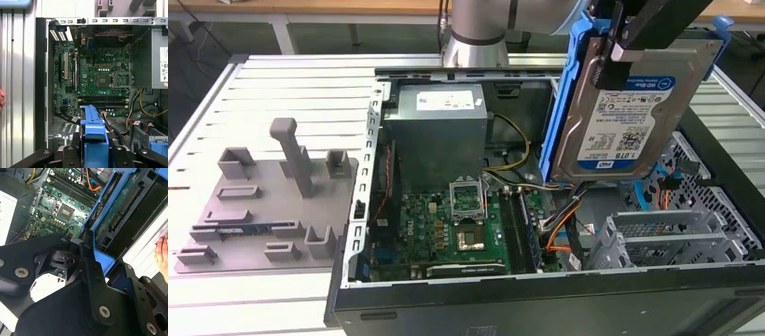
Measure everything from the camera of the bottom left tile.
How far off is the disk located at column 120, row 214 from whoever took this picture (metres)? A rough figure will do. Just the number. 0.12
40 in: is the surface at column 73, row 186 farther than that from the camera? no
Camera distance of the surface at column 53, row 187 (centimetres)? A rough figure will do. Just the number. 40
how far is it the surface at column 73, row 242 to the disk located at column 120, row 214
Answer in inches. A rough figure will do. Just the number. 2
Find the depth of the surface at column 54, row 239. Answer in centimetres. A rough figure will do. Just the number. 10
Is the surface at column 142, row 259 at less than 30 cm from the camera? no
